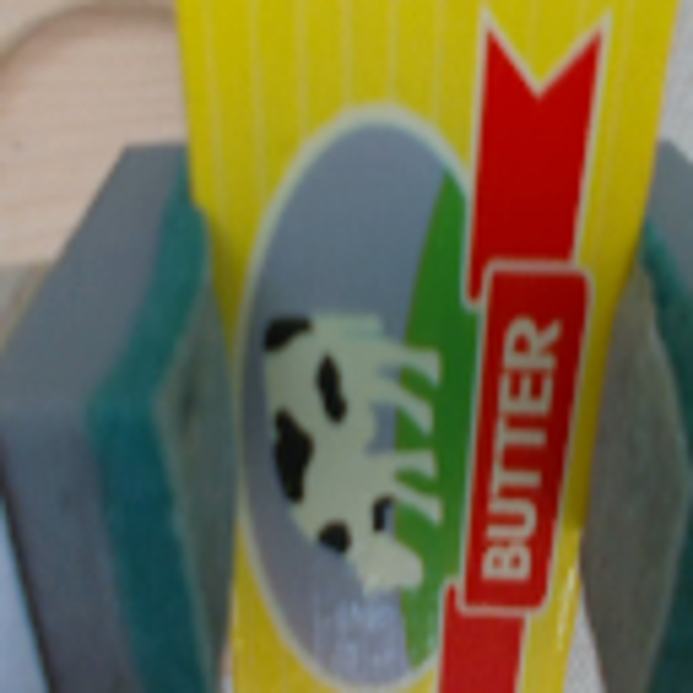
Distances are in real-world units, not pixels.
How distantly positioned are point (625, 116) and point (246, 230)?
0.131ft

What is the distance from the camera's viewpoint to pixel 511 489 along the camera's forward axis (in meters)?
0.082

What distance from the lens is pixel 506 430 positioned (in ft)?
0.260

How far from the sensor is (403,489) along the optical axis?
3.24 inches

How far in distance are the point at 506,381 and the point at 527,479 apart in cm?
1.1

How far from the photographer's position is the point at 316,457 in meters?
0.081

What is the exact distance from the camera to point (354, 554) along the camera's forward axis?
0.085m

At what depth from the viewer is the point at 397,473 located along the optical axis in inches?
3.21

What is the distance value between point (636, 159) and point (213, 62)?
44mm

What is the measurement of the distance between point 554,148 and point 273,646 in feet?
0.196

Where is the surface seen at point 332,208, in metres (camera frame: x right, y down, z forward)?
(-0.001, -0.012, 0.071)

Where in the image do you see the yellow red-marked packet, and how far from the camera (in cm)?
(408, 300), 7.4 cm

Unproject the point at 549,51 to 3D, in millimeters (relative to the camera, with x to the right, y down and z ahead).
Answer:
(20, -22, 65)

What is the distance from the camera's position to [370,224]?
0.071 m

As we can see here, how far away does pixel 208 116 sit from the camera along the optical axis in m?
0.068
